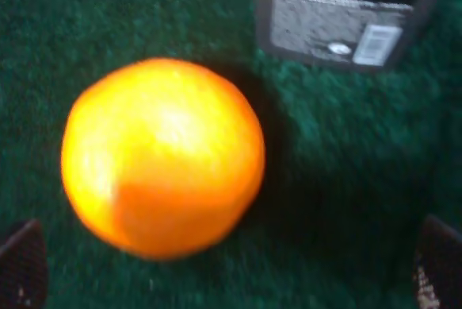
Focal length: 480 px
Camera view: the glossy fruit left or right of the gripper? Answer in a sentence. Relative to the end effector, the glossy fruit falls on the left.
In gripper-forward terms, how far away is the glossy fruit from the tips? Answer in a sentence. Projected onto the approach axis, the distance from the fingertips to the glossy fruit comes to 4.2 centimeters.
